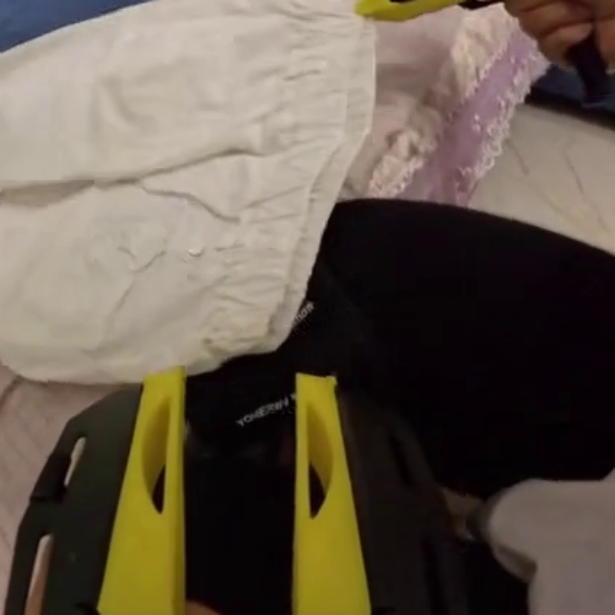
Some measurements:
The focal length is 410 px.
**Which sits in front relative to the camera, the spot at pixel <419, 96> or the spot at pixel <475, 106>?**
The spot at pixel <419, 96>

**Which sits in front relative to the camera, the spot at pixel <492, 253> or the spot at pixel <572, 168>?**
The spot at pixel <492, 253>

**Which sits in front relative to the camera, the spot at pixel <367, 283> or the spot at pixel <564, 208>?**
The spot at pixel <367, 283>

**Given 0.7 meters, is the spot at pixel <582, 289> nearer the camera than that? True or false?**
True

